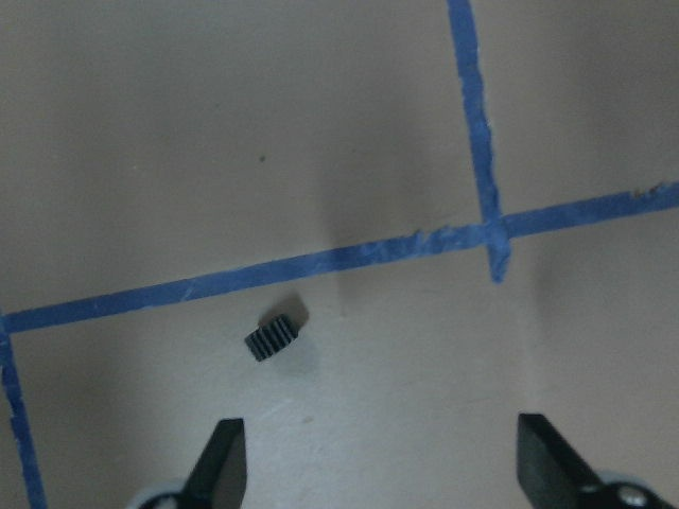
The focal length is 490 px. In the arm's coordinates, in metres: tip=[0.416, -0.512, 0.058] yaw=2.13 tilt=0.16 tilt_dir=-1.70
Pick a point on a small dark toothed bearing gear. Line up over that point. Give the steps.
Small dark toothed bearing gear: at (277, 334)
Going straight down, the gripper lands at: (386, 382)
Gap right in the image ~ -0.047 m
Gap up in the image ~ 0.023 m
Image right, in the arm's axes = (cos(yaw), sin(yaw)) = (cos(2.13), sin(2.13)) = (-0.531, 0.848)
Image up, in the arm's axes = (-sin(yaw), cos(yaw)) = (-0.848, -0.531)
Move = gap right * image right + gap up * image up = -0.047 * (-0.531, 0.848) + 0.023 * (-0.848, -0.531) = (0.005, -0.052) m
New position = tip + move = (0.416, -0.512) + (0.005, -0.052) = (0.421, -0.564) m
Distance to move = sqrt(0.005**2 + (-0.052)**2) = 0.052 m
Lined up before moving (within 0.02 m)? 0.052 >= 0.02, so no
